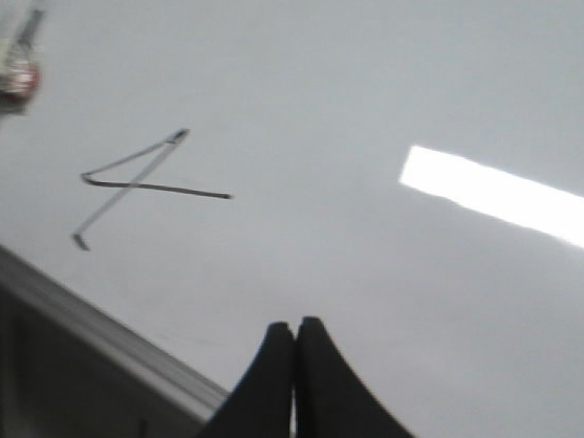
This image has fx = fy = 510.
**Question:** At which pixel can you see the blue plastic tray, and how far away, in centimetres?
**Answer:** blue plastic tray not visible

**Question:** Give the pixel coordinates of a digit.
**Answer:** x=134, y=183

